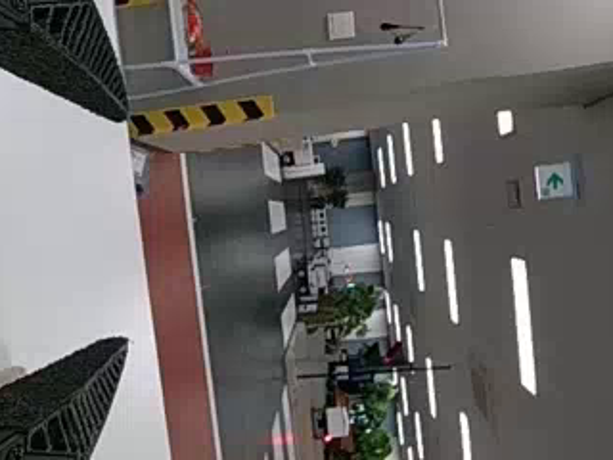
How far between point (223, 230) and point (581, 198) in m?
2.948

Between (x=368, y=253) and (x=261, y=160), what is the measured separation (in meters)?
4.672

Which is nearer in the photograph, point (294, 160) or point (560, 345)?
point (560, 345)

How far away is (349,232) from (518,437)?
20.939ft

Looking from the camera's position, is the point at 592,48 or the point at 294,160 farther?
the point at 294,160

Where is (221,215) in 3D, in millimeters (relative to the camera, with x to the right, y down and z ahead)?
(-836, -140, 4042)

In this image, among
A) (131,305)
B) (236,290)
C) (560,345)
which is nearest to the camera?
(131,305)

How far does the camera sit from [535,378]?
12.553 ft

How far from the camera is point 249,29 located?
199.2 cm

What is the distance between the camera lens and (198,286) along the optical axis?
3224mm

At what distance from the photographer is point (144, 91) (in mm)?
2018

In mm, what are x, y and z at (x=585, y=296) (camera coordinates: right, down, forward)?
(1937, 460, 2917)

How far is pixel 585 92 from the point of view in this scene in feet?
7.753

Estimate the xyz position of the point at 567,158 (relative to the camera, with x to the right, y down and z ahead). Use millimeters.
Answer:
(1838, -506, 2944)

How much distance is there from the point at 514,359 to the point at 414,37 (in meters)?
3.591

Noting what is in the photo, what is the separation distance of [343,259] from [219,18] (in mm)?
8591

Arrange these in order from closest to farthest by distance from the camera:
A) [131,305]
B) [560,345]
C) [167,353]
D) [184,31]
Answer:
[131,305], [184,31], [167,353], [560,345]

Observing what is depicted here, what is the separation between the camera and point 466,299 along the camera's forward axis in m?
5.708

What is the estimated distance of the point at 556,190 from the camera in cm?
282.2

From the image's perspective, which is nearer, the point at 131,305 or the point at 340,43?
the point at 131,305

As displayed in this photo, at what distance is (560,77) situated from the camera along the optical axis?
2.011 metres

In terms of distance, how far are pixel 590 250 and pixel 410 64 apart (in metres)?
1.881

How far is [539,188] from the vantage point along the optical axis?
283.3 cm
